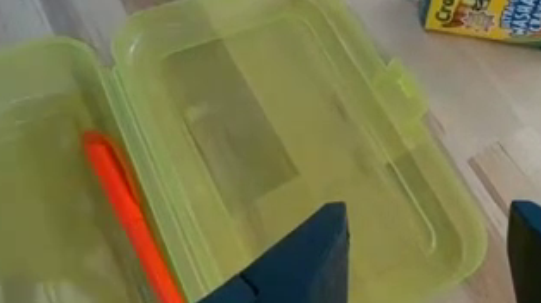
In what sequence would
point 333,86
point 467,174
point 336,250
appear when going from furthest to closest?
point 333,86 > point 467,174 > point 336,250

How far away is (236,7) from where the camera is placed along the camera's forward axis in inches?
14.62

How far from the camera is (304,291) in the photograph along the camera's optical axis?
70mm

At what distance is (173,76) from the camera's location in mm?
354

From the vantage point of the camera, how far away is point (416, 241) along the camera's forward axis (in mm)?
298

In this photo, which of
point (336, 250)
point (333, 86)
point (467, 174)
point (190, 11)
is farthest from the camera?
point (190, 11)

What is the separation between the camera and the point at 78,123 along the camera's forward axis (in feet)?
1.138

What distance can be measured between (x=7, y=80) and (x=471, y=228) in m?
0.283

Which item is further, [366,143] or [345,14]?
[345,14]

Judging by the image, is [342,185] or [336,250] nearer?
[336,250]

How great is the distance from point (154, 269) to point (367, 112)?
0.146 meters

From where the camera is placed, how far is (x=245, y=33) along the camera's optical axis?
0.364 meters

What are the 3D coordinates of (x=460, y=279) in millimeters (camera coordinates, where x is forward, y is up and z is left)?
(287, -69, -101)

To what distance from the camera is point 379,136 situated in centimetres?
32.5

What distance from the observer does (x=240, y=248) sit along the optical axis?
1.008 feet

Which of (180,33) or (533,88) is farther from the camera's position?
(180,33)

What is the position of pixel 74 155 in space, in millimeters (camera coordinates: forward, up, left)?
(339, -2, 106)

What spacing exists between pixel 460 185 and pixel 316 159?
8.5 cm

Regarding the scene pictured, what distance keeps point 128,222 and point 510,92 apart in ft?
0.773

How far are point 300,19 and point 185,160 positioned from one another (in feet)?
0.385

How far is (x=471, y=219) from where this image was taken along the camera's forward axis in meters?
0.298

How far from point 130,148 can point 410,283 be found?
17.3cm

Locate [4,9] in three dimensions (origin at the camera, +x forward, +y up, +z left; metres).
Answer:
(0.388, 0.091, 0.165)
